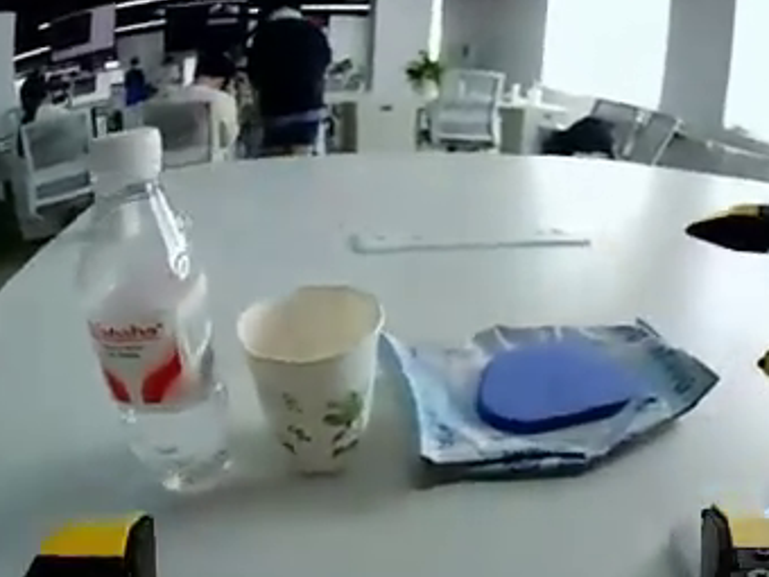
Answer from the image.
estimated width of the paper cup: 57 mm
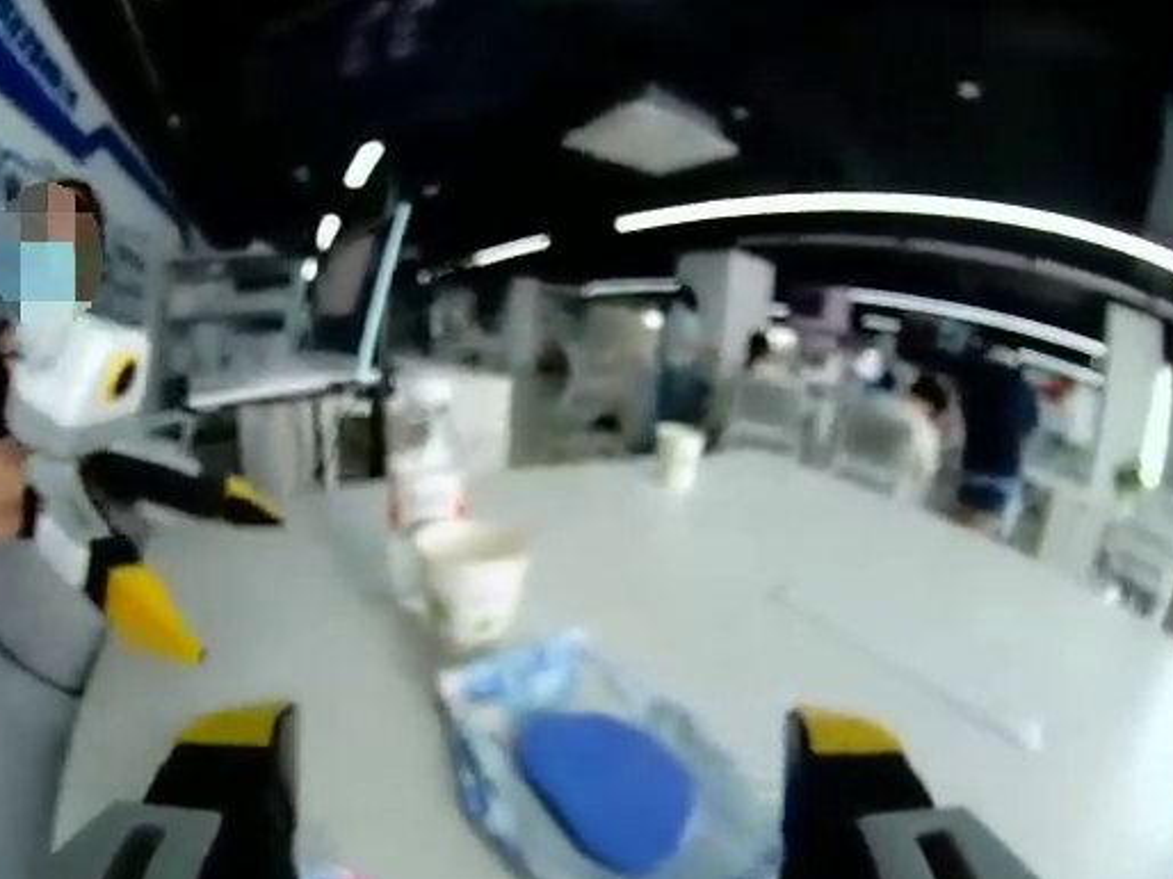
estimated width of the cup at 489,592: 64 mm
